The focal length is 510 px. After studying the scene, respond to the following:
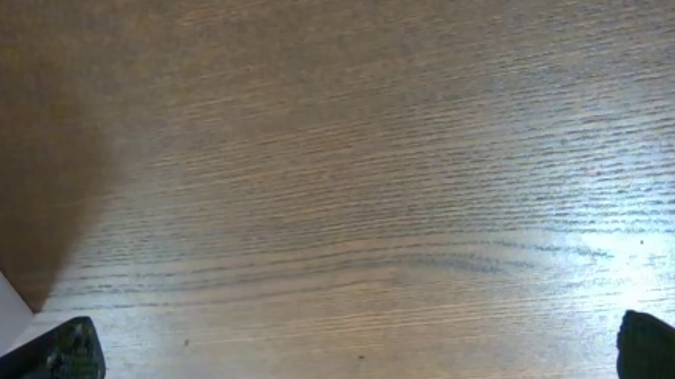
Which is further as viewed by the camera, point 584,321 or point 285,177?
point 584,321

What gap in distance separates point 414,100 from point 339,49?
35 mm

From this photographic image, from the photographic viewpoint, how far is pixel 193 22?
0.191m

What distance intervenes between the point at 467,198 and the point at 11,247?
0.224 metres

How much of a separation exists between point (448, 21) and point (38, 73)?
0.543ft

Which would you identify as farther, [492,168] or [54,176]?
[54,176]

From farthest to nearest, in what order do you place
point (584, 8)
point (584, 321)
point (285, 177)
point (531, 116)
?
point (584, 321), point (285, 177), point (531, 116), point (584, 8)

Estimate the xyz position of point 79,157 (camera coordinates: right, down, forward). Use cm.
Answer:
(-11.4, -1.5, 22.8)

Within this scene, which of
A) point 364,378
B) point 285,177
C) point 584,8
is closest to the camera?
point 584,8

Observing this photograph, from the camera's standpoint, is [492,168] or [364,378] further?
[364,378]

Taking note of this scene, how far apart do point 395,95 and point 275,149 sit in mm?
55

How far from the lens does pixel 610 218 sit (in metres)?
0.214

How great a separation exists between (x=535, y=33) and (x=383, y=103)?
0.061 m

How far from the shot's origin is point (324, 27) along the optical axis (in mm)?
186

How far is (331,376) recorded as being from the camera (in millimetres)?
283

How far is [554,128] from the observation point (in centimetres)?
19.6

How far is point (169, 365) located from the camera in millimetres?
293

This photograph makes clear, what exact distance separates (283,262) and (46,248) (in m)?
0.120

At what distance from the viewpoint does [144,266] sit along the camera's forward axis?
25.7 cm

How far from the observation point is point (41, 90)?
0.213 meters

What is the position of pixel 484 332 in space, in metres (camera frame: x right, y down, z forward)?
(0.072, 0.070, 0.255)

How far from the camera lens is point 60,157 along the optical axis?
0.229 meters

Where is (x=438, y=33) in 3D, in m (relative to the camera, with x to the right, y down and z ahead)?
(0.037, -0.057, 0.183)
